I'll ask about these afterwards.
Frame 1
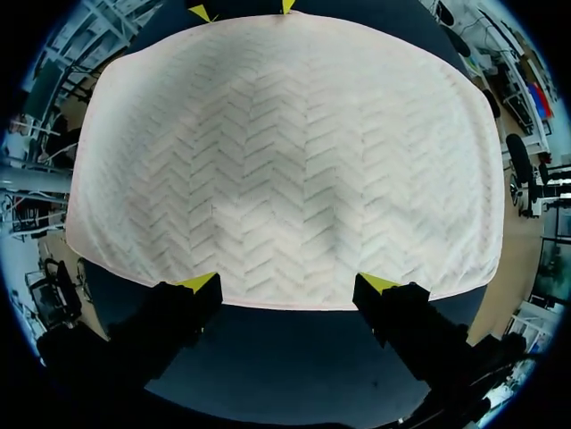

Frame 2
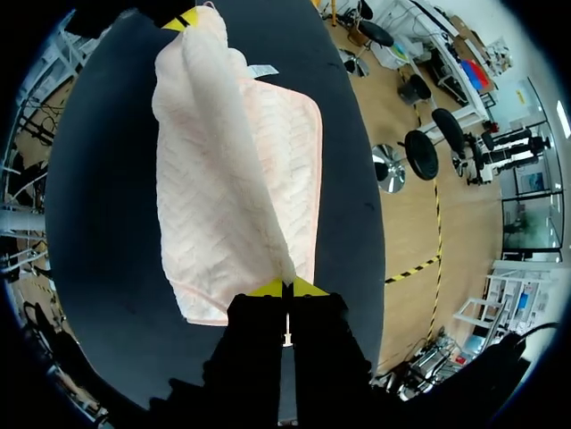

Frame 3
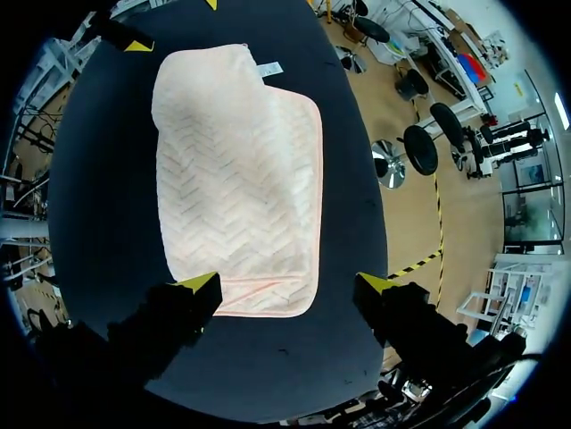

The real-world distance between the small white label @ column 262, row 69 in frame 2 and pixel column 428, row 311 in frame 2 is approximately 214 centimetres.
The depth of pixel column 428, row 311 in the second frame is 128 centimetres.
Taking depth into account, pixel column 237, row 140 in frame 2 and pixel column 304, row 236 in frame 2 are 14 centimetres apart.
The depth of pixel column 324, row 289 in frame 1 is 15 centimetres.
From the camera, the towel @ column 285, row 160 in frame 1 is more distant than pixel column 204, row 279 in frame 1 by 6 centimetres.
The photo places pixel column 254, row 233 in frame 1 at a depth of 15 centimetres.
